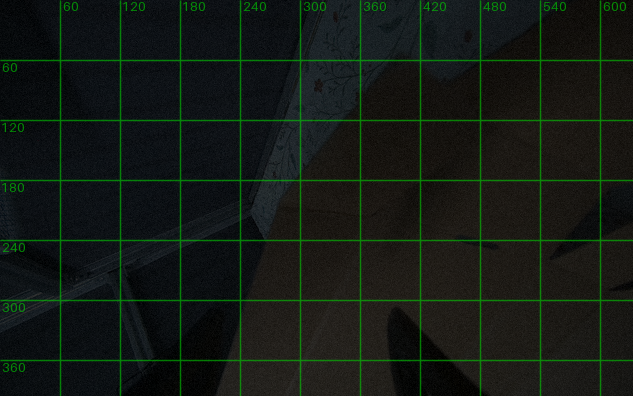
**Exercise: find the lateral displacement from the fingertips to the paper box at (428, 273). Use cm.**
7.4 cm to the right

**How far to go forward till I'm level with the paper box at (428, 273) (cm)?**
about 4.0 cm

